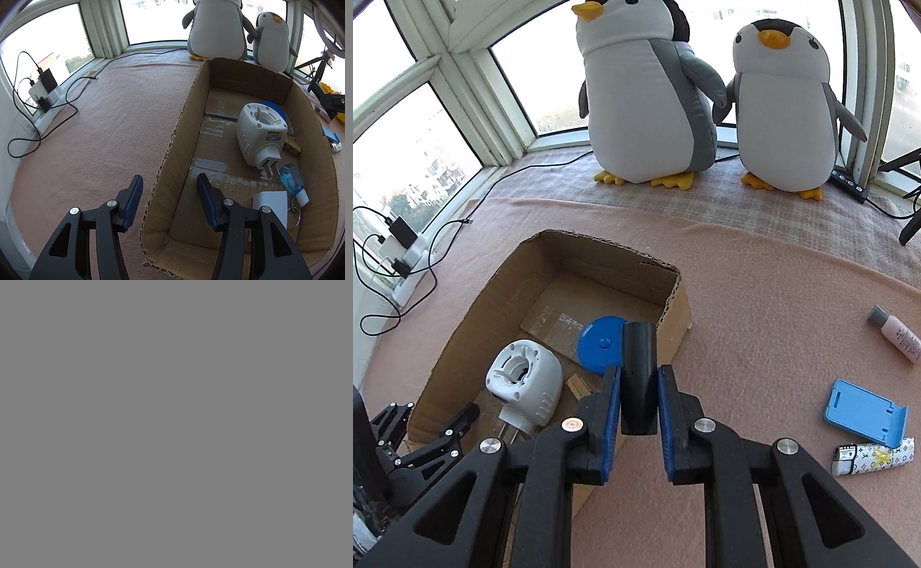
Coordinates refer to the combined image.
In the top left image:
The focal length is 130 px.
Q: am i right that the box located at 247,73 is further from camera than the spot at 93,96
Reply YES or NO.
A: NO
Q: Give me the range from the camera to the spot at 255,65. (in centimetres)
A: 16 centimetres
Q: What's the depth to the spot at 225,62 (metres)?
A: 0.18 metres
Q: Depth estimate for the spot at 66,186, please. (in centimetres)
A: 14 centimetres
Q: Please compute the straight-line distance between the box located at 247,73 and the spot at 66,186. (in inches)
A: 13 inches
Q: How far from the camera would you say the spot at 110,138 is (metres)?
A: 0.18 metres
